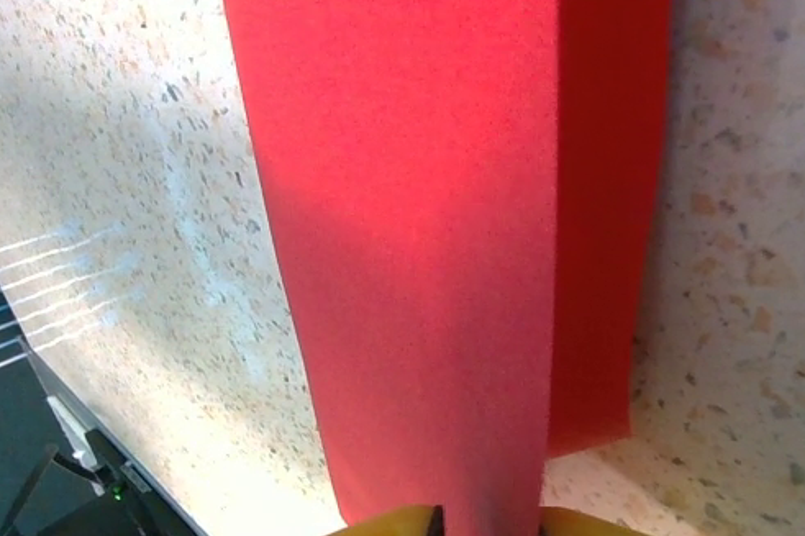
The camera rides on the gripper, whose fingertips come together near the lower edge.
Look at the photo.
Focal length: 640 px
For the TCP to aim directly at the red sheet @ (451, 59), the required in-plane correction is 0.4 centimeters to the left and 6.4 centimeters up.
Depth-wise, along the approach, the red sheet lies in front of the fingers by 1.0 centimeters.
